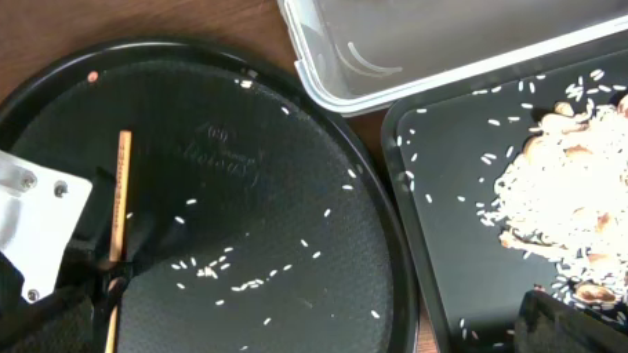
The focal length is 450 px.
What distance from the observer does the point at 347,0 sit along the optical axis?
0.942 feet

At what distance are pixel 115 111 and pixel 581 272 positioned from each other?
33.4 cm

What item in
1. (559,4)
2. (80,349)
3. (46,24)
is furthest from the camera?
(46,24)

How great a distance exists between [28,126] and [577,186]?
39.1cm

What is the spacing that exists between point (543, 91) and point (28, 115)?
365 millimetres

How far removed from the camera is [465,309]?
0.991 ft

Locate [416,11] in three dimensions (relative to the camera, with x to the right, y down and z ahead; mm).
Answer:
(65, -105, 281)

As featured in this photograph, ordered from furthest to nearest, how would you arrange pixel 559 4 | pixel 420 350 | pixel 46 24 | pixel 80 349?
pixel 46 24 → pixel 420 350 → pixel 559 4 → pixel 80 349

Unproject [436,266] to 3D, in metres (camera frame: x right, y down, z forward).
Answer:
(0.081, 0.059, 0.301)

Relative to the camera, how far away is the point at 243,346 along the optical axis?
0.332m

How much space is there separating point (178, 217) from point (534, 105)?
0.826 feet

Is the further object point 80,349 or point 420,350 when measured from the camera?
point 420,350

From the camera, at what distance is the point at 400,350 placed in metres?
0.303

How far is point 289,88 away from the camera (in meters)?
0.292

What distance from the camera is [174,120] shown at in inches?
12.51

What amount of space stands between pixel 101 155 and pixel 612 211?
0.348 meters

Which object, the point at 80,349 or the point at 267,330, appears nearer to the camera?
the point at 80,349

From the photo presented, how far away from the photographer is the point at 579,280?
11.27 inches

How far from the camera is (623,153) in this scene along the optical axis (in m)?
0.272

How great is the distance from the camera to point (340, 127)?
0.949 feet

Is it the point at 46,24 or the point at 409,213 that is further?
the point at 46,24

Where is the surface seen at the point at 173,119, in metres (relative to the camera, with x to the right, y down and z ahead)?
(-0.101, -0.041, 0.318)

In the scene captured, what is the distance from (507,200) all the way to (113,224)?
0.903 feet
